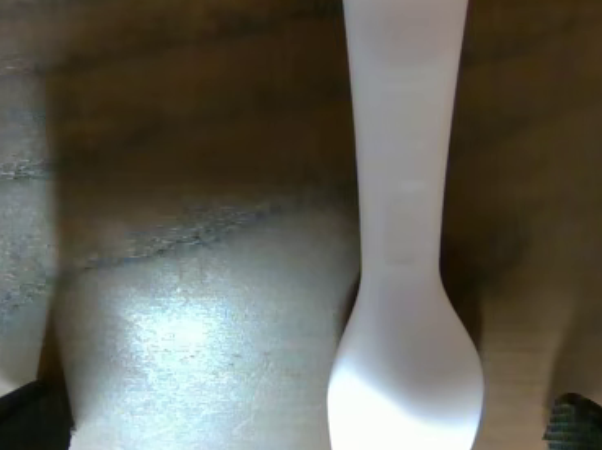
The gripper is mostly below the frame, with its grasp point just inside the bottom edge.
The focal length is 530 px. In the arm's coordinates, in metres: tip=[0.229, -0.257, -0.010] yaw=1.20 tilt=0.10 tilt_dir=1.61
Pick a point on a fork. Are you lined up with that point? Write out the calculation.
Fork: at (407, 382)
Where the gripper would land: (299, 418)
Error right in the picture ≈ 0.016 m
Error up in the picture ≈ 0.015 m
Picture right, in the arm's axes = (cos(yaw), sin(yaw)) = (cos(1.20), sin(1.20)) = (0.362, 0.932)
Picture up, in the arm's axes = (-sin(yaw), cos(yaw)) = (-0.932, 0.362)
Move = error right × picture right + error up × picture up = 0.016 × (0.362, 0.932) + 0.015 × (-0.932, 0.362) = (-0.008, 0.020) m
Goal = tip + move = (0.229, -0.257) + (-0.008, 0.020) = (0.221, -0.237) m
Length of the move = √((-0.008)² + 0.020²) = 0.022 m
Lined up (within 0.02 m)? 0.022 ≥ 0.02, so no
